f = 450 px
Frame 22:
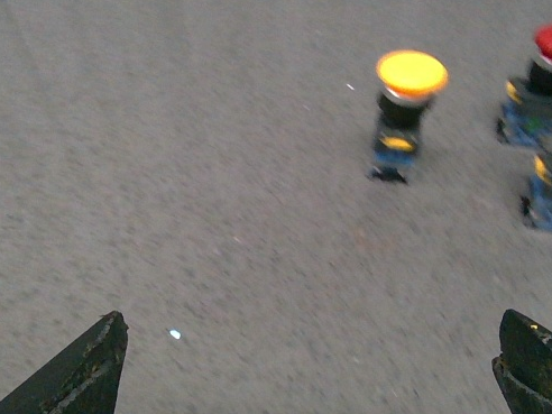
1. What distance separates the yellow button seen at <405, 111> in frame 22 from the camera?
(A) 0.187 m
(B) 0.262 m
B
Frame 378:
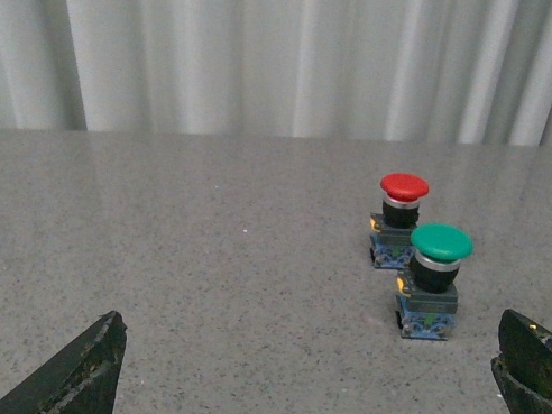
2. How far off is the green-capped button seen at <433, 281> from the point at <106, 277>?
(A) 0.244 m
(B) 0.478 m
A
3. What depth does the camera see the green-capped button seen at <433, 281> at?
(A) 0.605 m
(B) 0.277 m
B
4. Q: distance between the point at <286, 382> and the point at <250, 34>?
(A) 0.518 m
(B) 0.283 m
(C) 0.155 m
A
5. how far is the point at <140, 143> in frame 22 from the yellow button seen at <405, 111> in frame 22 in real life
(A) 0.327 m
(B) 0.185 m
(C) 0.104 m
B
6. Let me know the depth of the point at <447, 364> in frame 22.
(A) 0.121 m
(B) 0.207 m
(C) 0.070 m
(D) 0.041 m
B
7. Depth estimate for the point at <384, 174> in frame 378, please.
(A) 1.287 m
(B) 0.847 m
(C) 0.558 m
C
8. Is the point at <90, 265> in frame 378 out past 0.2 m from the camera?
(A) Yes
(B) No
A
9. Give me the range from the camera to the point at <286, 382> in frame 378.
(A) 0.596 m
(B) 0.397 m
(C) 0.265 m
C
